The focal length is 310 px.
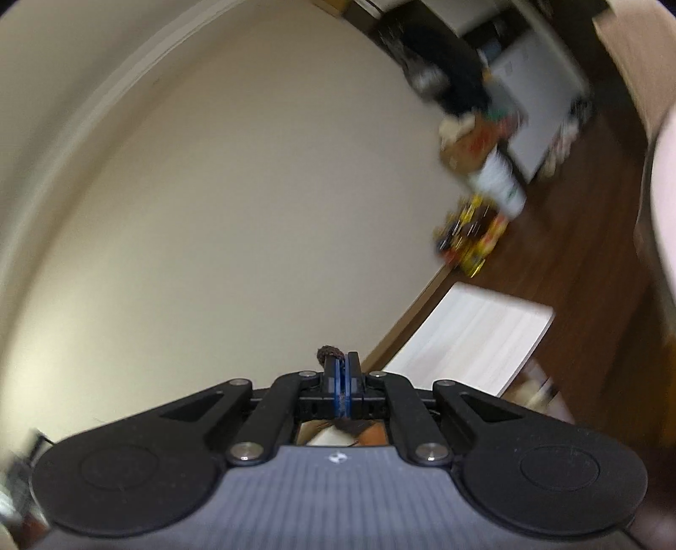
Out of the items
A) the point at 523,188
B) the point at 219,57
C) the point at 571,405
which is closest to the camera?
the point at 571,405

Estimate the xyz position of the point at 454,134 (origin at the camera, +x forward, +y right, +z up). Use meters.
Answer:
(1.784, 0.730, 1.022)

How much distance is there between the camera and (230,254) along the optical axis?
1.757 meters

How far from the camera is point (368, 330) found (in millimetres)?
2045

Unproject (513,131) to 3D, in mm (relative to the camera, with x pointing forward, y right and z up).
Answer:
(1799, 1226, 1140)

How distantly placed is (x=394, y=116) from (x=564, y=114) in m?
1.652

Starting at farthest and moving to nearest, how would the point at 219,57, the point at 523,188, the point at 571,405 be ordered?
1. the point at 523,188
2. the point at 219,57
3. the point at 571,405

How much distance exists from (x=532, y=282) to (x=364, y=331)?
3.603 feet

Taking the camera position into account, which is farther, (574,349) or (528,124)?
(528,124)

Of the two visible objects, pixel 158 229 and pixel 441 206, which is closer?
pixel 158 229

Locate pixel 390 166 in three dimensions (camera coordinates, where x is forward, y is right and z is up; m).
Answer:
(1.942, 0.309, 0.815)

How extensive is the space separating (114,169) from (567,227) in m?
2.763

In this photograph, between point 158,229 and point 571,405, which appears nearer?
point 571,405

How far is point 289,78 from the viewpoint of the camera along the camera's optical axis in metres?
1.682

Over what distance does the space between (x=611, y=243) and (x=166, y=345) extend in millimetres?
2570

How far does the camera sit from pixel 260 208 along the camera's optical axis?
5.798ft

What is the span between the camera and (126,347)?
64.82 inches

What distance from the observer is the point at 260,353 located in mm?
1882

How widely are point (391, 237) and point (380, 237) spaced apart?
83 millimetres

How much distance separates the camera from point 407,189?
199.1 cm

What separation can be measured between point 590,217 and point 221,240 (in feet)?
7.052

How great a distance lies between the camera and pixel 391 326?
6.835 ft

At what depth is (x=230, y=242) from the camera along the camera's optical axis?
5.739 feet
